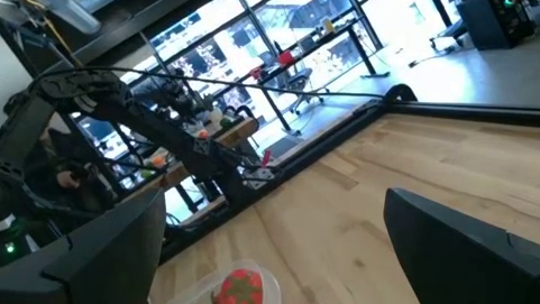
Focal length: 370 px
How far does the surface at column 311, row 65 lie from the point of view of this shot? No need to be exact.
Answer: The surface at column 311, row 65 sits about 415 centimetres away.
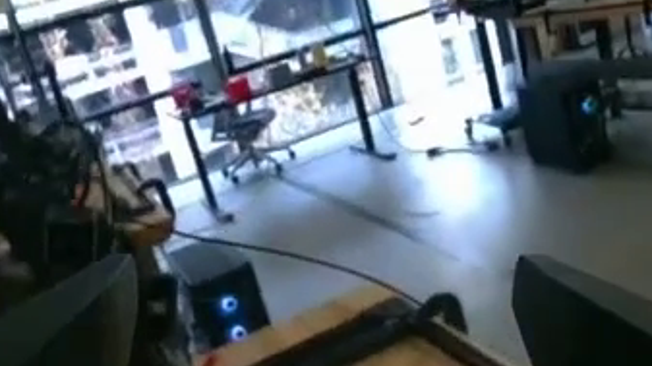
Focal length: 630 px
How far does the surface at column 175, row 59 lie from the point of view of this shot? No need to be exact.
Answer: The surface at column 175, row 59 sits about 432 centimetres away.
